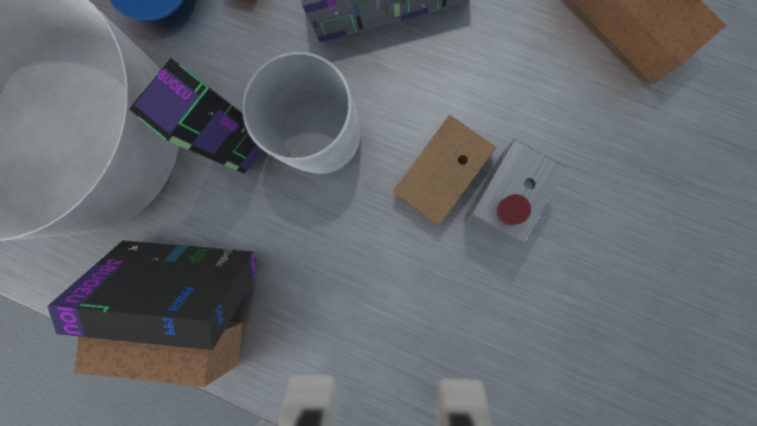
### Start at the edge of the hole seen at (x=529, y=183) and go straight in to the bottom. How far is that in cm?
1.0 cm

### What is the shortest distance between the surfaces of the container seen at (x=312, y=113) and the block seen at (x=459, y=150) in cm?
4.9 cm

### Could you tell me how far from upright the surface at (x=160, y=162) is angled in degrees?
6 degrees

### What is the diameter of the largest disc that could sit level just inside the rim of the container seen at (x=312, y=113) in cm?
7.7 cm

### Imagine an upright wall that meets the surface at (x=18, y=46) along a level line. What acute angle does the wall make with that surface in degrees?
5 degrees

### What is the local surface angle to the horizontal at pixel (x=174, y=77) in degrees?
0 degrees

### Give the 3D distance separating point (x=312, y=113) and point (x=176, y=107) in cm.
15.8 cm

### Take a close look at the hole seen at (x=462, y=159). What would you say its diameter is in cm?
0.9 cm

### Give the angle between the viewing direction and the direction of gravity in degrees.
6 degrees

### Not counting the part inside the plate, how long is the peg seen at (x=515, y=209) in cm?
1.6 cm

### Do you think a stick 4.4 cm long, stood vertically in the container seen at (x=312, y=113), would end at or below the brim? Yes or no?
yes

